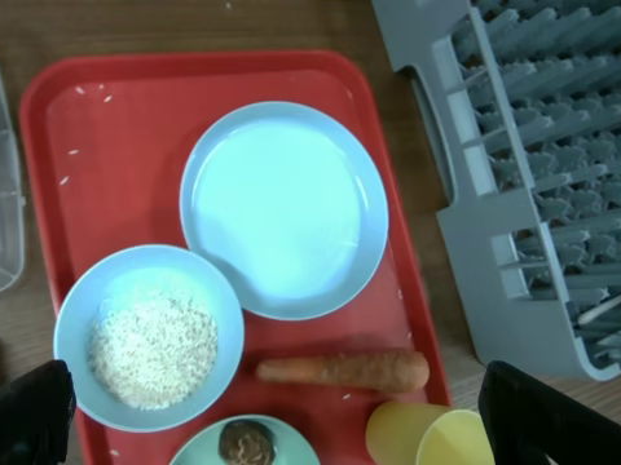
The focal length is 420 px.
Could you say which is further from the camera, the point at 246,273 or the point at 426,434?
the point at 246,273

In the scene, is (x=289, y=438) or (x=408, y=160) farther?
(x=408, y=160)

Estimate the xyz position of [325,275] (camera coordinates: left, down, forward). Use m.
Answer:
(-0.012, 0.038, 0.370)

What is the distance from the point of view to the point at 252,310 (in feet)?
1.048

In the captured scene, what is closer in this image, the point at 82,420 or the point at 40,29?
the point at 82,420

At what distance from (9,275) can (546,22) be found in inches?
20.58

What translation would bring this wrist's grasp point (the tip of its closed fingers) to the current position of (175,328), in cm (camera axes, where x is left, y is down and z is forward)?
(9.2, 3.7, 20.7)

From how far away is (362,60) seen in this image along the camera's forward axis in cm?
43.2

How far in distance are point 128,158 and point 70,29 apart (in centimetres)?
11.6

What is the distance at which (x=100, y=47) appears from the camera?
1.077 ft

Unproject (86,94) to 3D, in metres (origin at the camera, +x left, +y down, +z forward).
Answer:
(0.175, -0.108, 0.314)

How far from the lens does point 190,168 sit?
318 mm

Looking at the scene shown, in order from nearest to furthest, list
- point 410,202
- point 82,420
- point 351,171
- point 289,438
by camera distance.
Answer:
point 82,420 → point 289,438 → point 351,171 → point 410,202

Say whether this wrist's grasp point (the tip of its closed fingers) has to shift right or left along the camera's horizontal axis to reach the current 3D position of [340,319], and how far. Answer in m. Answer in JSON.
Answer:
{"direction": "right", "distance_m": 0.034}

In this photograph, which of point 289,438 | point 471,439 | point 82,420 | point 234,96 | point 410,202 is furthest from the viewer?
point 410,202

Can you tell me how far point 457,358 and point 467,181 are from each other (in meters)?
0.171

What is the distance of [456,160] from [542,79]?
0.524ft

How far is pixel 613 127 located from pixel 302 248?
443 millimetres

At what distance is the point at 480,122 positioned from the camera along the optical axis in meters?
0.387

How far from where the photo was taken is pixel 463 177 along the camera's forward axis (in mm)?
399

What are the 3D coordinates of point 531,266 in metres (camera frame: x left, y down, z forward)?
(-0.184, 0.029, 0.365)

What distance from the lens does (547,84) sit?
0.488 meters

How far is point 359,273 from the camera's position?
0.373 metres

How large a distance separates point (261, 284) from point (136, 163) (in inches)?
5.51

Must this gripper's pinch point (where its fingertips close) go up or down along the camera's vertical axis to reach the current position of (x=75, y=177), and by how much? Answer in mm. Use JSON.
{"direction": "up", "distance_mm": 75}

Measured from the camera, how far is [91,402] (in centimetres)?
25.6

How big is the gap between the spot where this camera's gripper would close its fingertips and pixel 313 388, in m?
0.275
